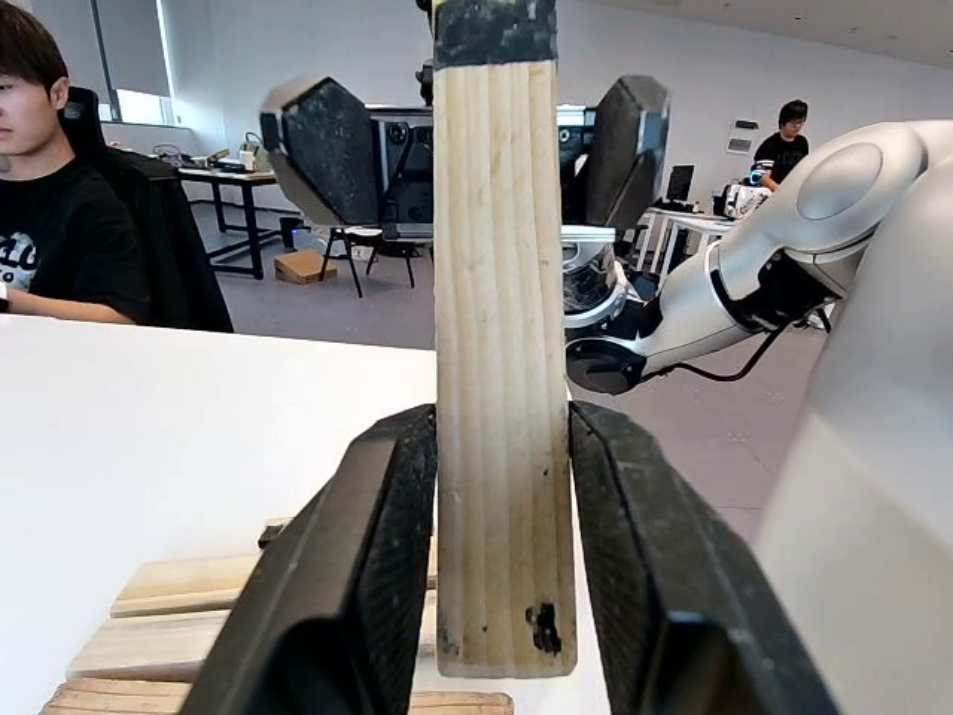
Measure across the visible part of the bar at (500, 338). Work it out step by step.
Physical size: about 2.7 cm
Endpoints: (436, 339), (564, 338)
Apparent size = sqrt((564 - 436)^2 + (339 - 338)^2) = 128 px
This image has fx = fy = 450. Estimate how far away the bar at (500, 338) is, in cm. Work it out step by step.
Depth = focal length * physical size / apparent size = 450 * 2.7 / 128 = 9.5 cm
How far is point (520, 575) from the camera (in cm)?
8.9
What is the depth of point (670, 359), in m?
0.370
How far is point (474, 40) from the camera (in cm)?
10.3
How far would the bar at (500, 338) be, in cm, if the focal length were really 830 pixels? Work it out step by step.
Depth = focal length * physical size / apparent size = 830 * 2.7 / 128 = 17.5 cm
